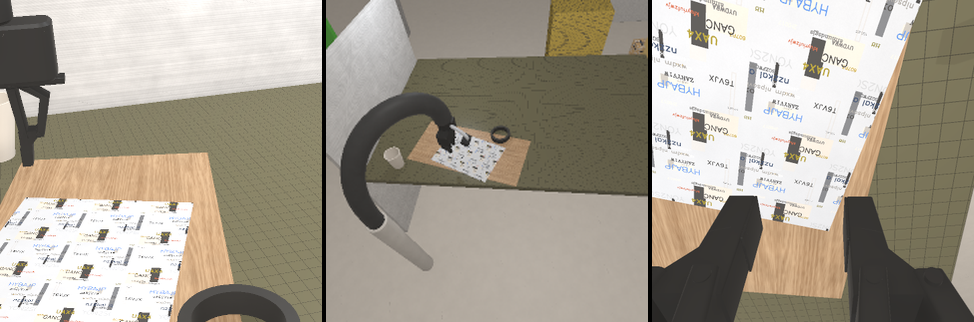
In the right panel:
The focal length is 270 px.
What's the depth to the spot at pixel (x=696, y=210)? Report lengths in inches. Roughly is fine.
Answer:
Approx. 10 inches
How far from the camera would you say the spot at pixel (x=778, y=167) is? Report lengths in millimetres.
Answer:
Approx. 217 millimetres
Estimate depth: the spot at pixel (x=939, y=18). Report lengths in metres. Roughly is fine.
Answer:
Approx. 0.15 metres
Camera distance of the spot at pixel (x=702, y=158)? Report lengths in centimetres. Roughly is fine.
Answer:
Approx. 22 centimetres
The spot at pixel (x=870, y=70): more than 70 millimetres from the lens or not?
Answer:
Yes
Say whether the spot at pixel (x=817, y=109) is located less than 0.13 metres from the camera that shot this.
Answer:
No
